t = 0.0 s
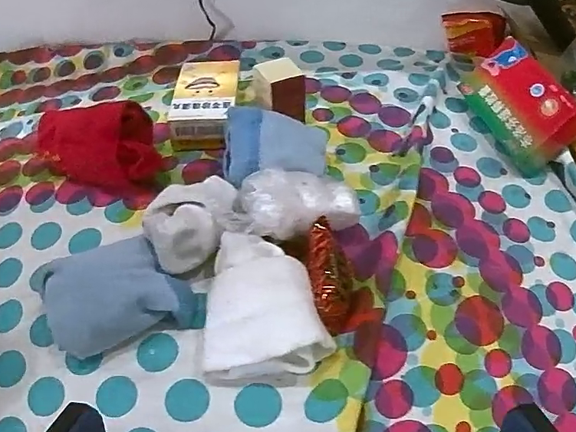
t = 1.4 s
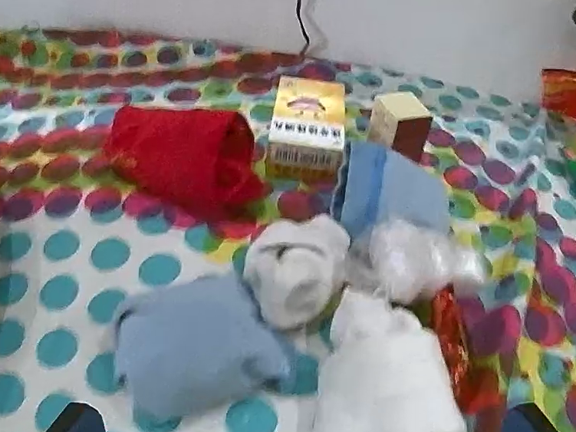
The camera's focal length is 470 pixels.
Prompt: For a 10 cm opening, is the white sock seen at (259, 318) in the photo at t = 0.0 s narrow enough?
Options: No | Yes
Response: Yes

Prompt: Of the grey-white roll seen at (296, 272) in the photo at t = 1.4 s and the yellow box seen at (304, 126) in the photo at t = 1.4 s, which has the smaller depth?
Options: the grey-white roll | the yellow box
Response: the grey-white roll

